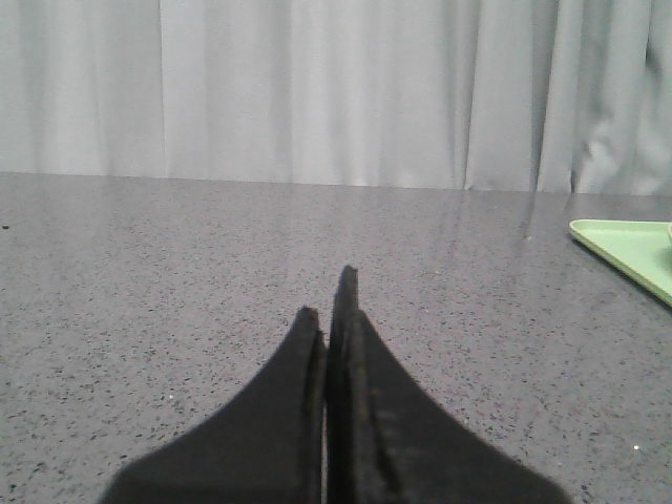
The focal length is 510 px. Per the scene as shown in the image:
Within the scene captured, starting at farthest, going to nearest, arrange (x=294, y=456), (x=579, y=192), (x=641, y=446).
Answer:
(x=579, y=192), (x=641, y=446), (x=294, y=456)

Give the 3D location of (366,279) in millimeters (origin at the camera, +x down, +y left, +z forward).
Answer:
(43, -25, 430)

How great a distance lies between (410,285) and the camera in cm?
42.5

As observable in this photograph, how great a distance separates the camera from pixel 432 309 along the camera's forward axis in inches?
15.14

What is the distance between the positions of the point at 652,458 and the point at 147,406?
24.8 centimetres

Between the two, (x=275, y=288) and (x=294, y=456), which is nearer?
(x=294, y=456)

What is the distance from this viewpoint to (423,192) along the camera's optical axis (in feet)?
2.471

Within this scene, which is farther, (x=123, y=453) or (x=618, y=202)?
(x=618, y=202)

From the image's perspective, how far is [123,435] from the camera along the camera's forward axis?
0.245 metres

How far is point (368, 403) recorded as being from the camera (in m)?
0.077

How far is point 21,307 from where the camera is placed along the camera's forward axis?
14.28 inches

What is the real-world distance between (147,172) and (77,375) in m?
0.511

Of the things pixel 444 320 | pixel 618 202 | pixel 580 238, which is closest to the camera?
pixel 444 320

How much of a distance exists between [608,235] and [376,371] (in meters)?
0.564

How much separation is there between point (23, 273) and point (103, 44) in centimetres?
40.3

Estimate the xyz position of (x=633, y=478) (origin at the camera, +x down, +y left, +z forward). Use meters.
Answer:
(0.112, -0.133, 0.232)

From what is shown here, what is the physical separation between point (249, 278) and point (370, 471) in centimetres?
36.5

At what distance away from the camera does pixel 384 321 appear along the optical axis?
362 millimetres

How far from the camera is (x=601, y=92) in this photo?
2.482 feet

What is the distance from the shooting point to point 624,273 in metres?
0.470

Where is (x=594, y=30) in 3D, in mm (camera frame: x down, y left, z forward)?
(-280, -365, 736)

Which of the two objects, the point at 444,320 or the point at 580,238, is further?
the point at 580,238

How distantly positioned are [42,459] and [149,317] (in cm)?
13.3
